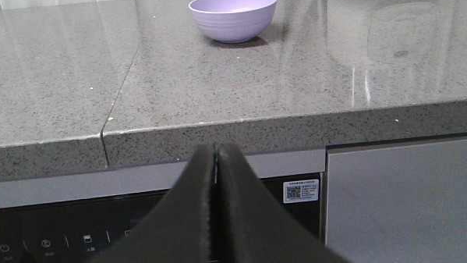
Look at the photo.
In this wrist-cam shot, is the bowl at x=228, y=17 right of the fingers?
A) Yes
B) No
A
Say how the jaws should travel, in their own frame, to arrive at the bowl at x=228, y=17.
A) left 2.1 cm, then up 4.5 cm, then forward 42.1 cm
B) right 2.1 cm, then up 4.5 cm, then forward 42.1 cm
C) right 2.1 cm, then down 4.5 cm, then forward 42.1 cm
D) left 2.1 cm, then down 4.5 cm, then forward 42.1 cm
C
